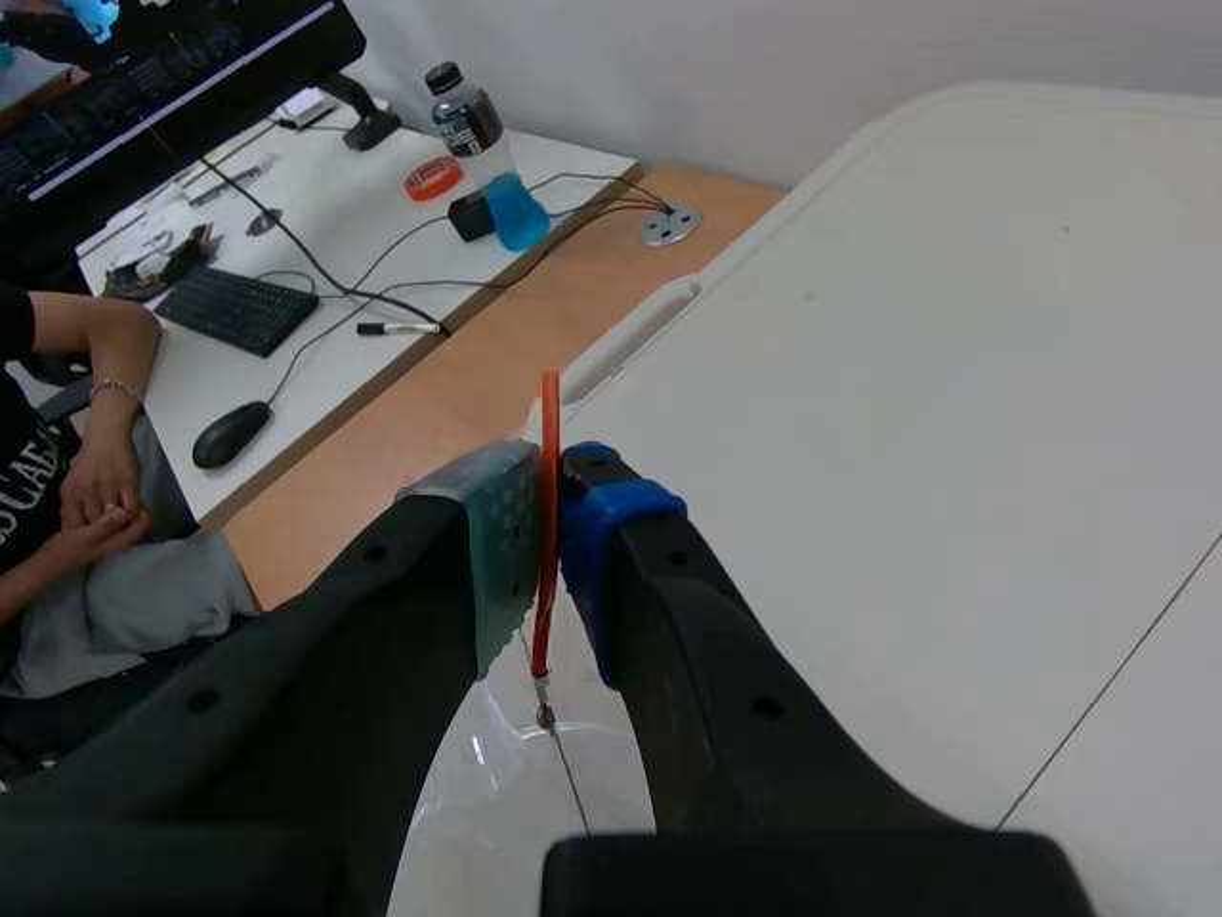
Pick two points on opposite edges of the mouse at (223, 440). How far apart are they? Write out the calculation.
True span ≈ 10.4 cm
Endpoints: (197, 467), (262, 402)
Apparent span = √((262 − 197)² + (467 − 402)²) = 92 px
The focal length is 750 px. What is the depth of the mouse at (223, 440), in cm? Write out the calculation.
Distance = focal length × true span ÷ apparent span = 750 × 10.4 ÷ 92 = 84.8 cm
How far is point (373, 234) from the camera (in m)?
1.12
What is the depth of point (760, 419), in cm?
34.5
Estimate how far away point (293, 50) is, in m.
1.12
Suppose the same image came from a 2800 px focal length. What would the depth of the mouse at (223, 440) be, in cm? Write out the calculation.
Distance = focal length × true span ÷ apparent span = 2800 × 10.4 ÷ 92 = 316.5 cm
